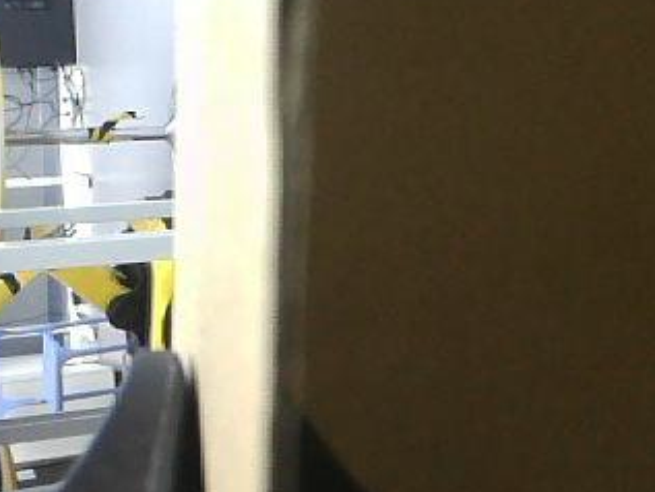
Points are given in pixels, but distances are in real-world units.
How far is the spot at pixel [67, 251] to the spot at pixel [162, 447]? -> 1.91 m.
Could you work out the distance between the spot at pixel [19, 366] and the spot at pixel [58, 110]? -> 1.56 m.
is the camera less than 0.2 m away from the spot at pixel [201, 393]
Reply YES or NO. -> YES.
Is the spot at pixel [162, 447] less than 0.2 m out from the lens? Reply YES or NO. -> YES.
